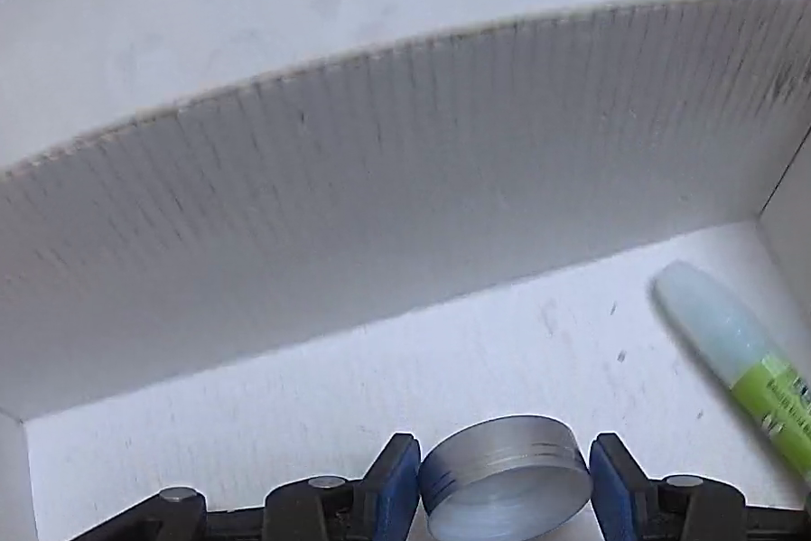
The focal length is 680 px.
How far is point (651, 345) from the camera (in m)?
0.213
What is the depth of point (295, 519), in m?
0.088
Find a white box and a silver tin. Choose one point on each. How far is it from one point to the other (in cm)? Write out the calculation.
White box: pixel (368, 193), depth ~ 15.7 cm
Silver tin: pixel (508, 493), depth ~ 13.8 cm
Gap in the image plane ~ 7.3 cm
Depth gap = 15.7 - 13.8 = 1.9 cm
Straight-line distance = sqrt(gap in the image plane**2 + depth gap**2) = sqrt(7.3**2 + 1.9**2) = 7.5 cm
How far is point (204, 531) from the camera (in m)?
0.085
